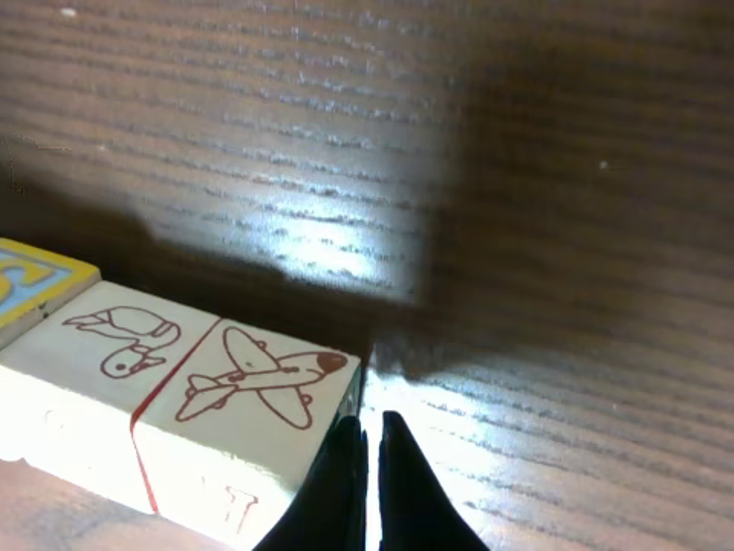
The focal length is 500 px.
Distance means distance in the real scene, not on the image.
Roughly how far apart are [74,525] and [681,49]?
0.192m

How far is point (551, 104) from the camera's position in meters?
0.085

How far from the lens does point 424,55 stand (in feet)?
0.285

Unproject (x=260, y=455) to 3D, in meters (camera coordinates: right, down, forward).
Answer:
(-0.017, 0.028, 0.078)

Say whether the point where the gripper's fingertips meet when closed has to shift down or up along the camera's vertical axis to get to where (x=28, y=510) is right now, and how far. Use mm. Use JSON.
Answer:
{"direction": "down", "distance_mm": 38}

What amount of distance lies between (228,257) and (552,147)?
6.9 cm

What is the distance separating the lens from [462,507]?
0.116 metres

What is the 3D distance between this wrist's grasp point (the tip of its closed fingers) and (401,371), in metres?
0.021

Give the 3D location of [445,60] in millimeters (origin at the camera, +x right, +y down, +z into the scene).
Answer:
(14, -37, 86)

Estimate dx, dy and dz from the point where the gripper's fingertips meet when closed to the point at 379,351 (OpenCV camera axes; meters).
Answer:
(0.004, -0.018, 0.012)

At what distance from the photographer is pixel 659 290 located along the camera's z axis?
9.1cm

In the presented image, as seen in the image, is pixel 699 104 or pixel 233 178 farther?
pixel 233 178

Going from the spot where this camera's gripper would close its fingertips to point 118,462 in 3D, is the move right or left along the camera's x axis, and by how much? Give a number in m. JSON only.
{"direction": "left", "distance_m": 0.043}

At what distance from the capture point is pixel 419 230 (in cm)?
9.7

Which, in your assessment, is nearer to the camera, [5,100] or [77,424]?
[77,424]

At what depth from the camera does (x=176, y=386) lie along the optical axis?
8.7cm

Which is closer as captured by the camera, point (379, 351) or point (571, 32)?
point (571, 32)

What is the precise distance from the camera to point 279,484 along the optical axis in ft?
0.253

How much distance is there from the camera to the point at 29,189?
113mm

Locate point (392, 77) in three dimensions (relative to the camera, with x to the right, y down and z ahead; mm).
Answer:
(5, -36, 89)

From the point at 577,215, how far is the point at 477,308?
25mm

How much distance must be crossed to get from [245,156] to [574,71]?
6.2 cm

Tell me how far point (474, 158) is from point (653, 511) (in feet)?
0.276

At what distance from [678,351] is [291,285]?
7.7 centimetres

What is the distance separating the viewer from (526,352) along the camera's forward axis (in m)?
0.100
